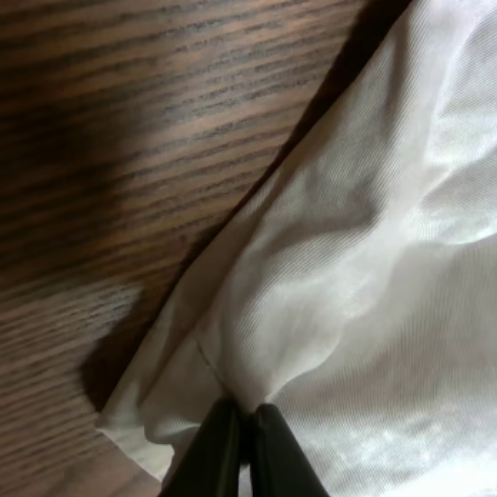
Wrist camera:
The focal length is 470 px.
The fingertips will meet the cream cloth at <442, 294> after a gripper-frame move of 5.6 centimetres right, 0.5 centimetres up and 4.3 centimetres forward.
